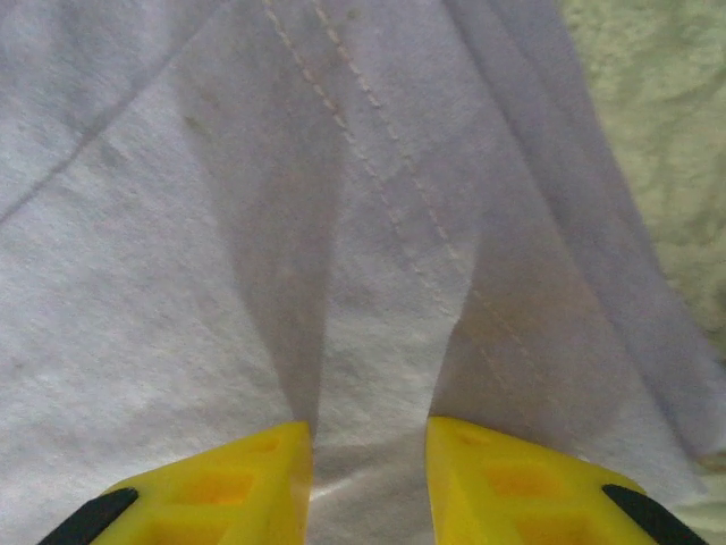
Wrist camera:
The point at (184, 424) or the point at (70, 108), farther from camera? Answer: The point at (184, 424)
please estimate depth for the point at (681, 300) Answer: 3.2 inches
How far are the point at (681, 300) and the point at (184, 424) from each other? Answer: 4.2 inches
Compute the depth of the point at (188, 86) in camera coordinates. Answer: 3.0 inches
